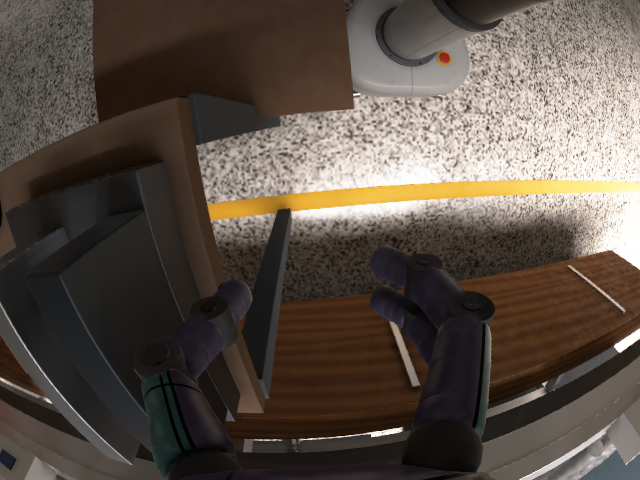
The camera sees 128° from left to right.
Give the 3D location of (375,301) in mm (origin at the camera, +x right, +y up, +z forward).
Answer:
(18, -20, 92)

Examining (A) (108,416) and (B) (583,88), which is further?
(B) (583,88)

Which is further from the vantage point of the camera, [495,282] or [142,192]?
[495,282]

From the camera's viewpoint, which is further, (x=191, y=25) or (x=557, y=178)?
(x=557, y=178)

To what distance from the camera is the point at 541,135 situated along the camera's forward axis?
975 mm

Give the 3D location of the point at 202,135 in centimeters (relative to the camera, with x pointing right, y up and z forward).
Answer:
(-10.9, 9.7, 23.7)

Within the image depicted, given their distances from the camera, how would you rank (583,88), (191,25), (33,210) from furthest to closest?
(583,88) → (191,25) → (33,210)

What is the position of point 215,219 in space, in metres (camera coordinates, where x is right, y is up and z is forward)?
(-0.416, 0.082, 1.083)

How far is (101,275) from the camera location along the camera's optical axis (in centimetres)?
12.7

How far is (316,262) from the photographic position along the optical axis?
1183mm

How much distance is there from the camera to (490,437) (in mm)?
519

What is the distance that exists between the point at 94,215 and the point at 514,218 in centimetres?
146.5

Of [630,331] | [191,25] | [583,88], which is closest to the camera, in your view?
[191,25]

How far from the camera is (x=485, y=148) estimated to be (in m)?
1.005

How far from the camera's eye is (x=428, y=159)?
1024 millimetres

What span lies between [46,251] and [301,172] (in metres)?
0.923

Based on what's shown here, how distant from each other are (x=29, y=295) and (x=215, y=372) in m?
0.199

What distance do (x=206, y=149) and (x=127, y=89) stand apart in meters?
0.494

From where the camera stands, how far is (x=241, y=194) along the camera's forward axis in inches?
41.47

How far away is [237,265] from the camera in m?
1.175

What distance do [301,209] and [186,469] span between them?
1.063m

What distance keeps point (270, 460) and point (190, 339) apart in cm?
72.1

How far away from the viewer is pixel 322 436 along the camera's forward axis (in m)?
0.609
